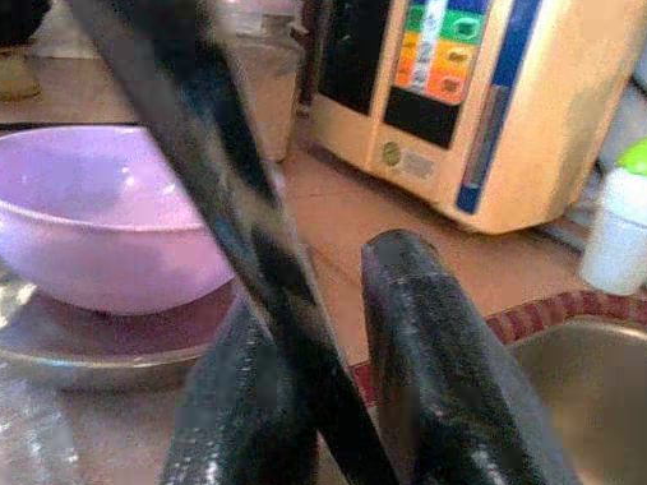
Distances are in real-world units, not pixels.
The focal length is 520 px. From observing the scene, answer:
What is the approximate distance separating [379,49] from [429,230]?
0.485 ft

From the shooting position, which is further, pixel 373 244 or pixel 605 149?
pixel 605 149

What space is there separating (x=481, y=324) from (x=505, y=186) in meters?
0.300

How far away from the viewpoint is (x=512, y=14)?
314 millimetres

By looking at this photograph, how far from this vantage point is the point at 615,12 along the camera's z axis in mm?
327

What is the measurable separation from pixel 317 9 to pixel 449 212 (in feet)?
0.789

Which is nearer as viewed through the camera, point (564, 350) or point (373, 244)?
point (373, 244)

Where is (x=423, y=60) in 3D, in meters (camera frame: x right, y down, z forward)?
(0.072, -0.132, 0.369)

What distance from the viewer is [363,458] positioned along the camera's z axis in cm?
7.1

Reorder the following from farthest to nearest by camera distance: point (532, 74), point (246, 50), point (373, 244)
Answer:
point (246, 50)
point (532, 74)
point (373, 244)

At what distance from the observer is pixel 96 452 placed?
17.8 cm

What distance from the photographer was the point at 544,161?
0.353 m

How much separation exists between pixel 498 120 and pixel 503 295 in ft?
0.368

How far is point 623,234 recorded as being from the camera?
339mm

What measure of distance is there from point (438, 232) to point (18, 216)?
0.289 metres

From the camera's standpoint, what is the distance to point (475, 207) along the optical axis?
35.6cm

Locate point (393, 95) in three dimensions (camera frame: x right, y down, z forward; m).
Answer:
(0.054, -0.114, 0.394)

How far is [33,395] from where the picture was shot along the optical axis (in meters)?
0.193

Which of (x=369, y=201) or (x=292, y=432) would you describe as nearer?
(x=292, y=432)

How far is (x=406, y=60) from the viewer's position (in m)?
0.380

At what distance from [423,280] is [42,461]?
0.161m

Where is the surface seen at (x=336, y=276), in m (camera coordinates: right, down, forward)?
(0.007, 0.020, 0.314)

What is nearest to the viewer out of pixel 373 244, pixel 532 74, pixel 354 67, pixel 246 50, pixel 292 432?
pixel 292 432
